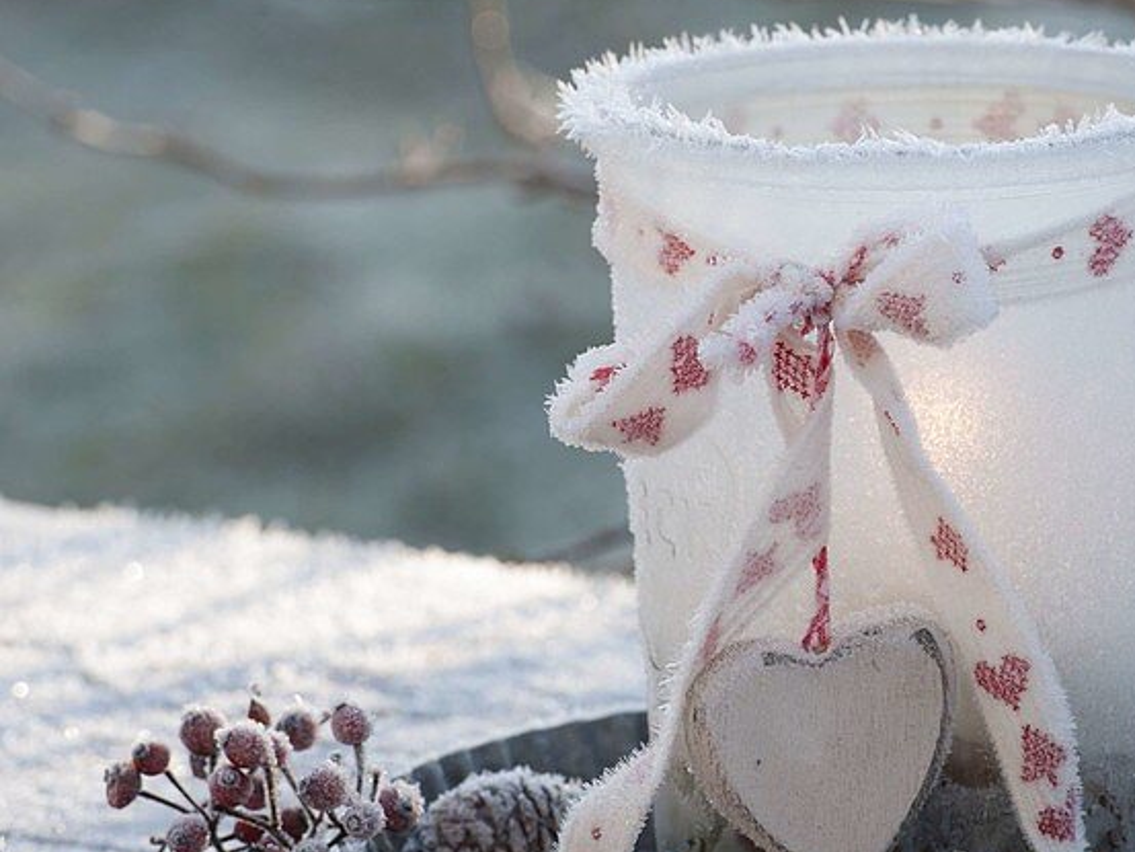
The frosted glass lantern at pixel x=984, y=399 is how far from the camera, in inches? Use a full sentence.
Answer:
The distance from the camera to the frosted glass lantern at pixel x=984, y=399 is 31.5 inches.
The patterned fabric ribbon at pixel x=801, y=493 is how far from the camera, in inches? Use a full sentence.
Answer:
The distance from the camera to the patterned fabric ribbon at pixel x=801, y=493 is 30.7 inches.
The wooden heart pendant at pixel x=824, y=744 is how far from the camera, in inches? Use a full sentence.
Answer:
The distance from the camera to the wooden heart pendant at pixel x=824, y=744 is 31.0 inches.
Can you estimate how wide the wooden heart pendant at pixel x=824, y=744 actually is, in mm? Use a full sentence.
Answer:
A grasp on the wooden heart pendant at pixel x=824, y=744 requires a jaw opening of about 57 millimeters.
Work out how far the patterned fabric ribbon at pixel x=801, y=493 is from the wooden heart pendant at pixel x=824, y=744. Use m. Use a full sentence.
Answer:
The straight-line distance between the patterned fabric ribbon at pixel x=801, y=493 and the wooden heart pendant at pixel x=824, y=744 is 0.052 meters.
